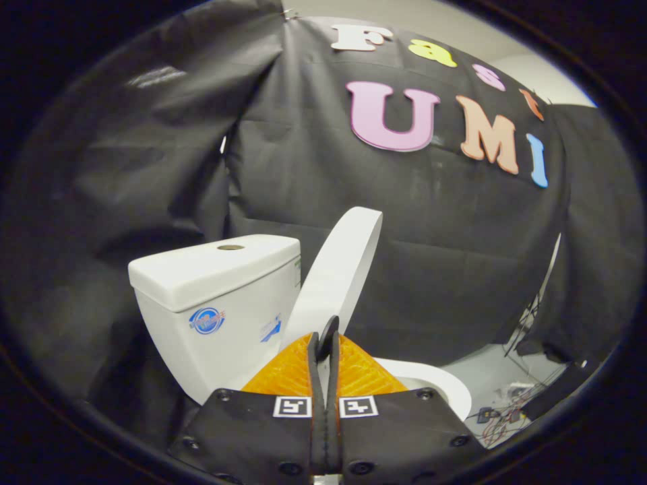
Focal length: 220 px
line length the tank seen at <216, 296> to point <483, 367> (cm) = 124.4
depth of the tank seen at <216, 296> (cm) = 22.3
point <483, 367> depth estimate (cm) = 71.8
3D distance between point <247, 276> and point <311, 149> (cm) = 52.3
